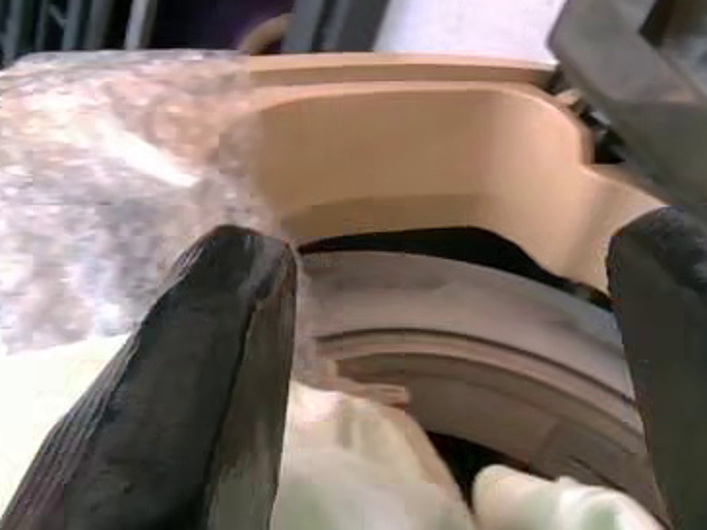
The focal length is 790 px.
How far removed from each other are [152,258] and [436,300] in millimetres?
304

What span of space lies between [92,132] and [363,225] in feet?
0.704

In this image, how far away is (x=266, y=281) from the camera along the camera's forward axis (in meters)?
0.083

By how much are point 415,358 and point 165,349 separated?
1.337ft

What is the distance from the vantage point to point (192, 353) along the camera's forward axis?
0.070 metres

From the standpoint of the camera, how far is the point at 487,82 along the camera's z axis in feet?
1.480

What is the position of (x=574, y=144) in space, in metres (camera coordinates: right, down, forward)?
(0.126, -0.069, 0.432)

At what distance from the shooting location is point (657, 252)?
0.086 metres

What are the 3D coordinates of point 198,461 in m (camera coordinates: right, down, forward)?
(-0.012, 0.015, 0.063)

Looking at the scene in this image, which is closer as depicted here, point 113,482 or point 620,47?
point 113,482

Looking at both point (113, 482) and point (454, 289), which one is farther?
point (454, 289)

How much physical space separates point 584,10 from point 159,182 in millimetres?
313

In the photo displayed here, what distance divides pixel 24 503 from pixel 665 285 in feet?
0.212

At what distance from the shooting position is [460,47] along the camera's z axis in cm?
74.1

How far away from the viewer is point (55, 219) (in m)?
0.206

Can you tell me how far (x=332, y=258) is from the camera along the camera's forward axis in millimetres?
453

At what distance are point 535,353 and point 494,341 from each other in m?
0.026

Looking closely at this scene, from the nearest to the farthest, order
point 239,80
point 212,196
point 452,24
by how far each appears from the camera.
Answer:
point 212,196 → point 239,80 → point 452,24

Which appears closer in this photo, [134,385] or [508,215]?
[134,385]

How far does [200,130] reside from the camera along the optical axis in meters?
0.261

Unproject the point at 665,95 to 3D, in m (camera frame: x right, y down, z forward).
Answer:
(0.169, -0.092, 0.406)

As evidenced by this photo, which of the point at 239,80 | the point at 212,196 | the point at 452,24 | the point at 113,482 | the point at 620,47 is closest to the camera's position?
the point at 113,482

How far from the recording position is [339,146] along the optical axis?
1.311ft
